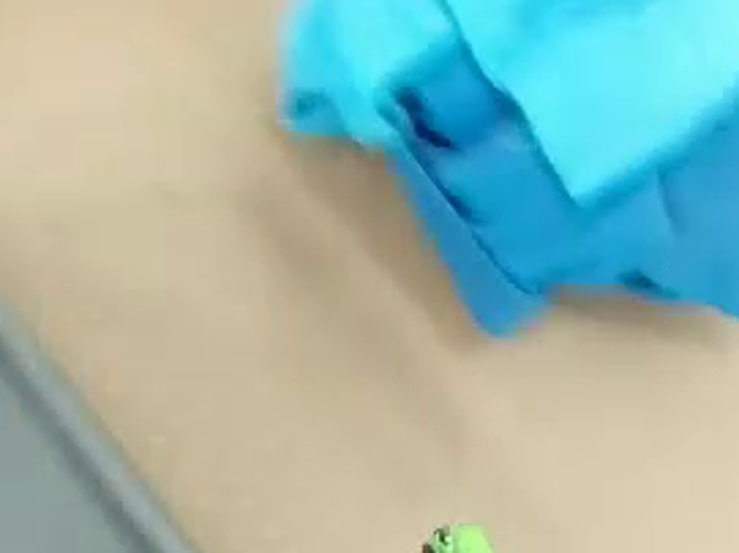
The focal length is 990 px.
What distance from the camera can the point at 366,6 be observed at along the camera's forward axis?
16.63 inches

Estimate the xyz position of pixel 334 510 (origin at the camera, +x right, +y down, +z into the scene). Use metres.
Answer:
(-0.015, 0.112, 0.464)

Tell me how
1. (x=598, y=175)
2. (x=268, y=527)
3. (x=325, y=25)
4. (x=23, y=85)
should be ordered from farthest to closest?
(x=23, y=85) → (x=268, y=527) → (x=325, y=25) → (x=598, y=175)

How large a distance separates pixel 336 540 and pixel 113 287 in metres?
0.167

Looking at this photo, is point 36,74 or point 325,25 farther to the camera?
point 36,74

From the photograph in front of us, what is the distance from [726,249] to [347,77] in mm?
180

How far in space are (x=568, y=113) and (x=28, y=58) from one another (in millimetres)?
297

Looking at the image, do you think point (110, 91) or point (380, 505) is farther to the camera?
point (110, 91)

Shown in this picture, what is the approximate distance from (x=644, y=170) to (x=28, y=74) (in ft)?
1.065

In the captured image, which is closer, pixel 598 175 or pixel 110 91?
pixel 598 175

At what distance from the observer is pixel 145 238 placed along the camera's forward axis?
48.9 cm

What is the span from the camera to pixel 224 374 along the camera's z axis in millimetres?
476

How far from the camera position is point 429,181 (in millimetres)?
432

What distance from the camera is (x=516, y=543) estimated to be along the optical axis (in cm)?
46.6

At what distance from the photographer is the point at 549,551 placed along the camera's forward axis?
0.466 m

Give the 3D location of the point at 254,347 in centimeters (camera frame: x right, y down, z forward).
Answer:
(-5.5, 3.5, 48.0)

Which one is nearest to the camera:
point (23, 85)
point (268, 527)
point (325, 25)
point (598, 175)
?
point (598, 175)

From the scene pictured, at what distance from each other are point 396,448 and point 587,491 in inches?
3.84

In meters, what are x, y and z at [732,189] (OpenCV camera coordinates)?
(0.155, -0.036, 0.401)

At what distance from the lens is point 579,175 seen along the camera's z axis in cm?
37.9

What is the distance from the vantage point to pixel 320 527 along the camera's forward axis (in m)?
0.462

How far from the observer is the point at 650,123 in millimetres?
376

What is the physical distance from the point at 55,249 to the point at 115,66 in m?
0.105
